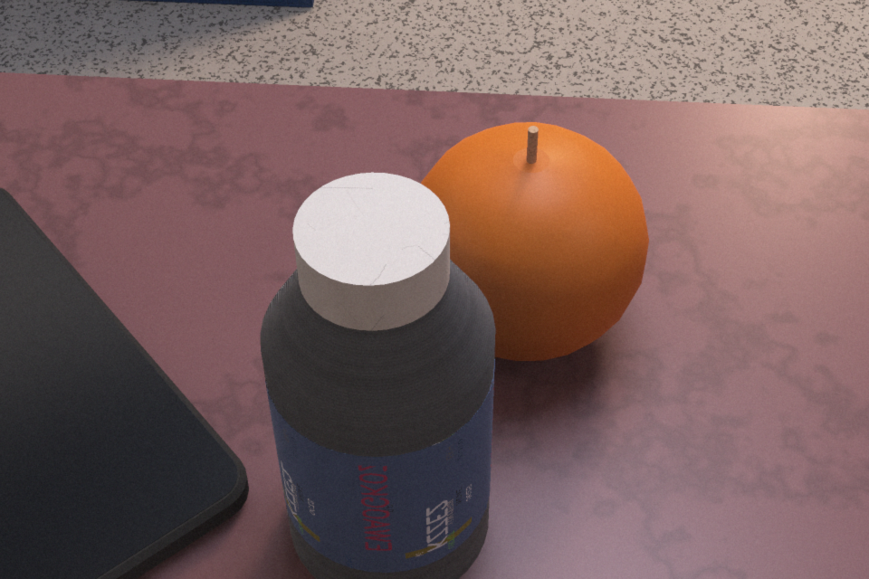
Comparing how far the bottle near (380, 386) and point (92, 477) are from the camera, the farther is point (92, 477).
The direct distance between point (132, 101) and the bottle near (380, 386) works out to 21.1 cm.
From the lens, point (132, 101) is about 44.6 cm away.
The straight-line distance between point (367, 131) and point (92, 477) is 14.8 cm.
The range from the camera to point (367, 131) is 43.5 cm.
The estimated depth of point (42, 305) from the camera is 37.8 cm.
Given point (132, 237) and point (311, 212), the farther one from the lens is point (132, 237).
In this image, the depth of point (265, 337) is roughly 28.5 cm.
